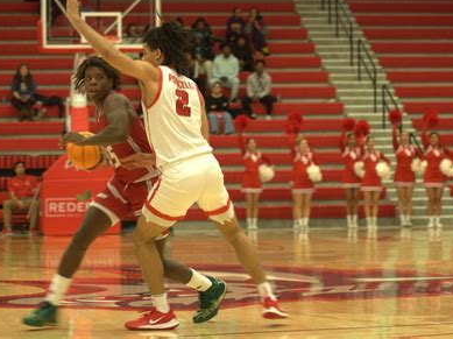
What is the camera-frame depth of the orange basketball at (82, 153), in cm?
800.0
